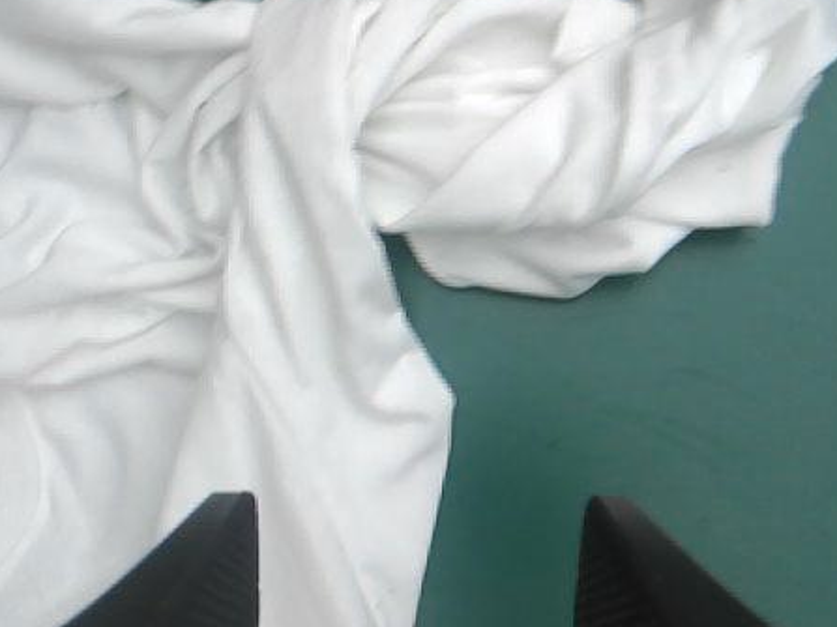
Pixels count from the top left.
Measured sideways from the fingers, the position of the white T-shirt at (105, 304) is 9.5 centimetres left.
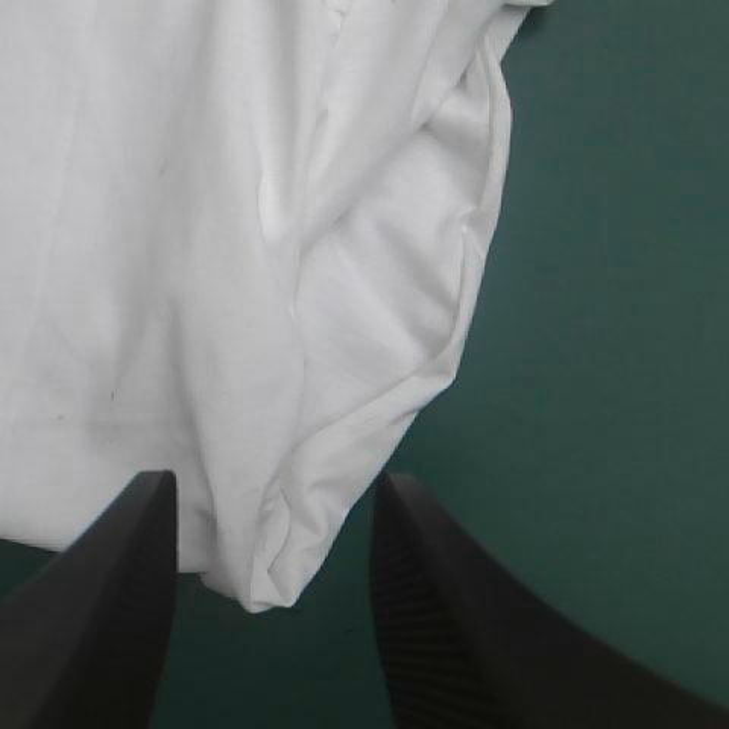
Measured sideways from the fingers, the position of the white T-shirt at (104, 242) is 6.1 centimetres left.
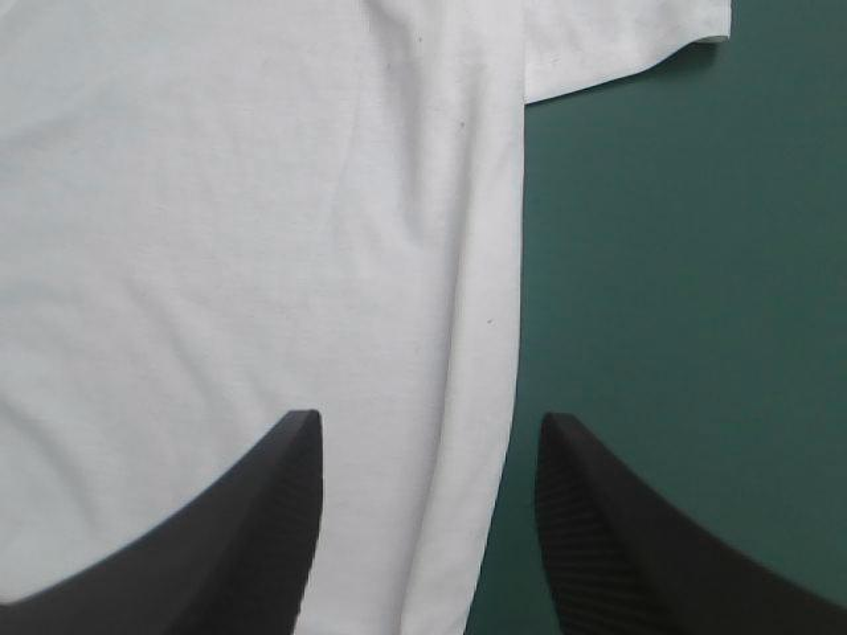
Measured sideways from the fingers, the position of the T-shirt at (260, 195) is 9.2 centimetres left.
